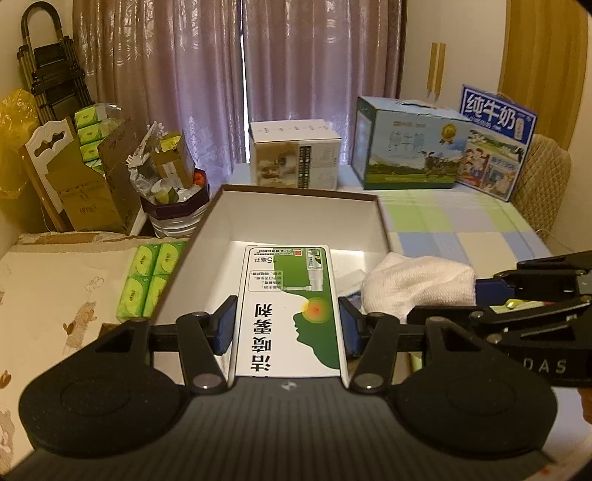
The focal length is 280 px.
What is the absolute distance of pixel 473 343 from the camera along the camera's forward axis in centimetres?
6.7

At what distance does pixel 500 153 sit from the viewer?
558mm

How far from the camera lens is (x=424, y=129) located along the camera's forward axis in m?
0.535

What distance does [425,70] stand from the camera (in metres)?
0.948

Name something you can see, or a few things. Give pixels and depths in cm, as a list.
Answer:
- open storage box [381, 222]: 36.2 cm
- green-and-white medicine box [291, 311]: 13.3 cm

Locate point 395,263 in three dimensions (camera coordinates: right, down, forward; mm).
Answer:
(71, 20, 174)

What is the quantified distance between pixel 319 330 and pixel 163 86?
1611 mm

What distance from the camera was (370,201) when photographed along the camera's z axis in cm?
40.8

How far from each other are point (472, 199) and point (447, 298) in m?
0.640

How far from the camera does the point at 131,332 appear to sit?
0.251 ft

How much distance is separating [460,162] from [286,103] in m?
1.045

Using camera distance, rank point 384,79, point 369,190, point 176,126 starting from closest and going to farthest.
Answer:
point 369,190
point 384,79
point 176,126

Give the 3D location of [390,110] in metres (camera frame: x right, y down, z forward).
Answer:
(0.212, -0.257, 0.507)

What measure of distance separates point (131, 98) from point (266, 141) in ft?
4.331

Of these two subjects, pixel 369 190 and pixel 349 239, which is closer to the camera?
pixel 349 239

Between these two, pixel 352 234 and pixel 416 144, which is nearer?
pixel 352 234

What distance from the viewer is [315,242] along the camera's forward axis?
471 mm

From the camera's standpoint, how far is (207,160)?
1588 mm
